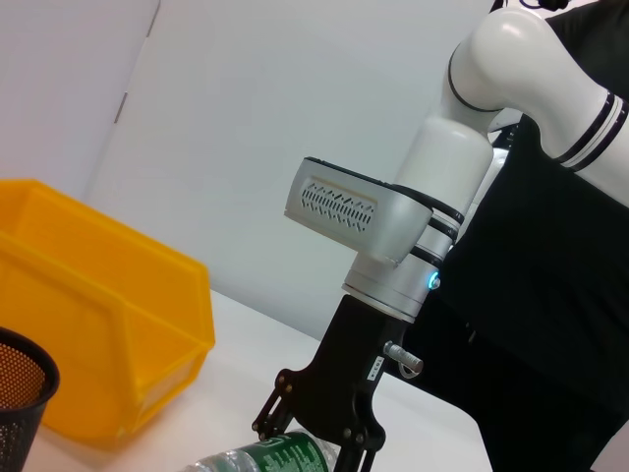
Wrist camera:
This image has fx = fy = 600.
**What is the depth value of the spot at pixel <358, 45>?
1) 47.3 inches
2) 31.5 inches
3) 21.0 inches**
2) 31.5 inches

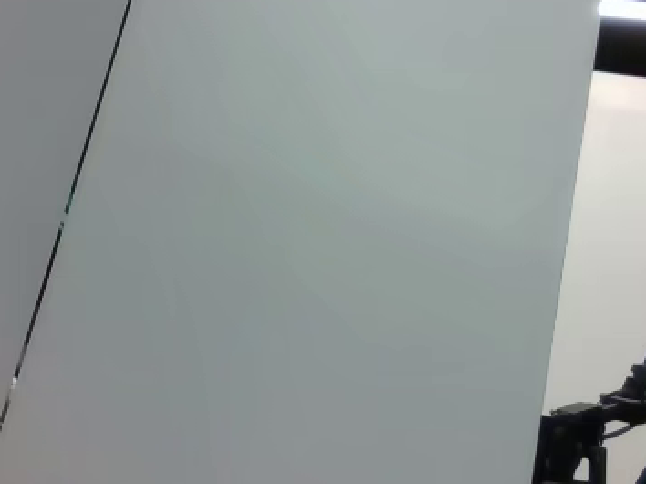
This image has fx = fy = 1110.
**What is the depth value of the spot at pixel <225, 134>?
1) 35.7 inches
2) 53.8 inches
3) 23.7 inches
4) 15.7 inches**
1) 35.7 inches

